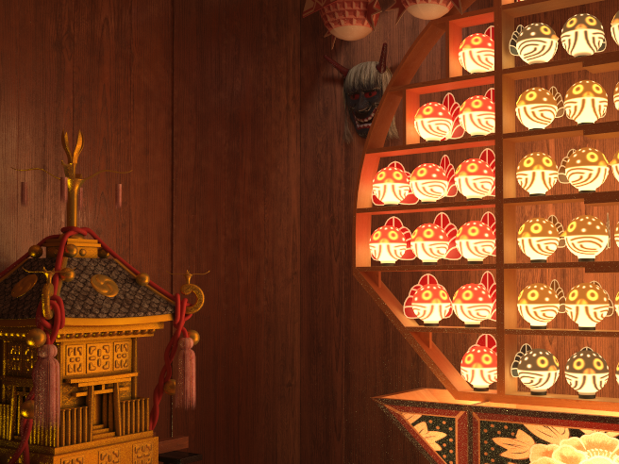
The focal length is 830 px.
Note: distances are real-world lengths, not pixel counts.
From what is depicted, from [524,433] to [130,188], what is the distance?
5.81 feet

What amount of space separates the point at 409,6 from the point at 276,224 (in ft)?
4.98

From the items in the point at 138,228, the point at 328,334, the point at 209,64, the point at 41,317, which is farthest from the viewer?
the point at 328,334

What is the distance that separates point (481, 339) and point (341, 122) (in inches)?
58.6

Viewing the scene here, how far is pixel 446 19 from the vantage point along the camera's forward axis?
2946 millimetres

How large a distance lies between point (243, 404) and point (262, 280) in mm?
568

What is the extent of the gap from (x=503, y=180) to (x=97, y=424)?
1.52 m

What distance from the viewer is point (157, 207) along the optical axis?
11.3 feet

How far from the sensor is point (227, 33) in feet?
12.5

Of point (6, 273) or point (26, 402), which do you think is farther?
point (6, 273)

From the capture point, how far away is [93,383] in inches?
102

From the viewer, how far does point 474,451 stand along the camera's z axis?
8.67 ft

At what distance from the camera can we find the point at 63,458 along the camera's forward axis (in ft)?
8.13

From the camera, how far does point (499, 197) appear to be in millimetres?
2774

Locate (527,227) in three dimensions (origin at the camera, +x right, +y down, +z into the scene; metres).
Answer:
(0.72, -0.02, 2.70)

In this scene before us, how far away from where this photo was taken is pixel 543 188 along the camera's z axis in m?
2.70

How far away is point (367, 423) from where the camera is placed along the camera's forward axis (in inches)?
150

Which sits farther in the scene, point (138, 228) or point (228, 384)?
point (228, 384)

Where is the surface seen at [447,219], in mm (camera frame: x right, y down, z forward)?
(507, -47, 3032)

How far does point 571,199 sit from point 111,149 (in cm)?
173

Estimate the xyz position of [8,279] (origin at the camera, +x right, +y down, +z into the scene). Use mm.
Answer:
(-925, 150, 2712)

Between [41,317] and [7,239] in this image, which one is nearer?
[41,317]

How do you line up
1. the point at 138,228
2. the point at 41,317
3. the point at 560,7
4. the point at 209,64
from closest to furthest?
1. the point at 41,317
2. the point at 560,7
3. the point at 138,228
4. the point at 209,64
